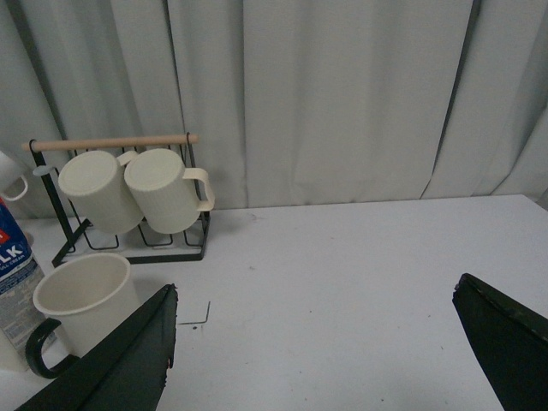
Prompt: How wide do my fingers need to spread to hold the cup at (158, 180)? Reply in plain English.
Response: Something like 9.2 centimeters.

